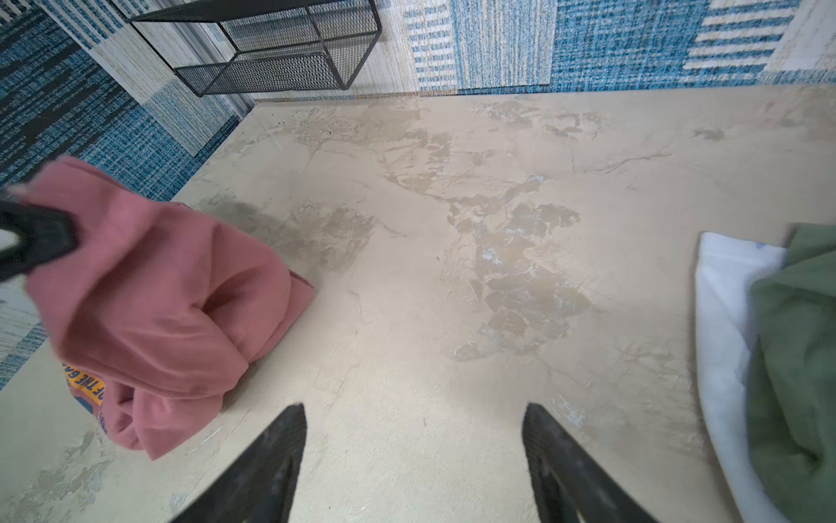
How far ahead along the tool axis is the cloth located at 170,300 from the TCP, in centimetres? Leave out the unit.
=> 8.6
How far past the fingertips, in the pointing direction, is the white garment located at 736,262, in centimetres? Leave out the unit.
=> 12.9
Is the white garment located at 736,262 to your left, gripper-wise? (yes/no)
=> no
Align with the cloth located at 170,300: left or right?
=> left
